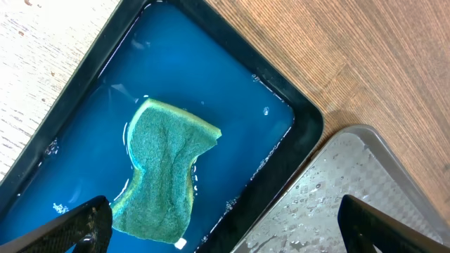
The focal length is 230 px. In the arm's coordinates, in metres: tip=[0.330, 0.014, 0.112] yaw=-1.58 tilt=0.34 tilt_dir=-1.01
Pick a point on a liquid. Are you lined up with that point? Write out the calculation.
Liquid: pixel (204, 77)
Spot straight below the gripper: (191, 139)
Offset right in the image ≈ 0.017 m
Offset up in the image ≈ 0.046 m
Image right, in the arm's axes = (cos(yaw), sin(yaw)) = (cos(-1.58), sin(-1.58)) = (-0.009, -1.000)
Image up, in the arm's axes = (-sin(yaw), cos(yaw)) = (1.000, -0.009)
Move = offset right · image right + offset up · image up = 0.017 · (-0.009, -1.000) + 0.046 · (1.000, -0.009) = (0.046, -0.017) m
New position = tip + move = (0.330, 0.014) + (0.046, -0.017) = (0.376, -0.003) m
Distance to move = √(0.046² + (-0.017)²) = 0.049 m
Lined up (within 0.02 m)? 0.049 ≥ 0.02, so no
